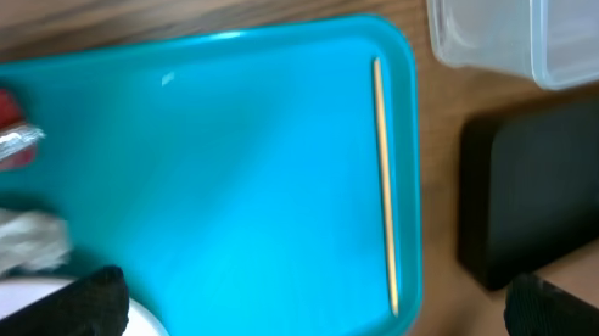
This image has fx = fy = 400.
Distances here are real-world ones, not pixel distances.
The Euclidean distance from pixel column 475, row 207 to pixel column 20, row 292 measures 35.1 cm.
The range from the camera to pixel column 50, row 24 is 22.1 cm.
Straight-line distance, pixel column 50, row 24 to pixel column 26, row 214: 10.9 cm.
